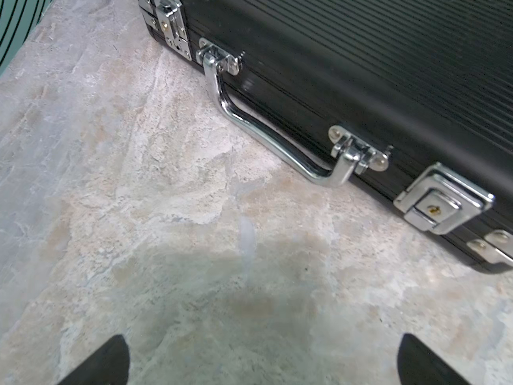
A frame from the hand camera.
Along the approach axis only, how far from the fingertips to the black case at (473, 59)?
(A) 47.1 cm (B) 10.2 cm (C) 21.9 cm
(B)

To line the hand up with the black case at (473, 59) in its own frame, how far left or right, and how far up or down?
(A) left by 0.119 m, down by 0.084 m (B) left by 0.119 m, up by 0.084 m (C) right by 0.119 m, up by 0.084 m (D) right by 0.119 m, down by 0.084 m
(C)

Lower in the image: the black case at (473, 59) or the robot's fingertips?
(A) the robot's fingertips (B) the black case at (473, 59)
(A)

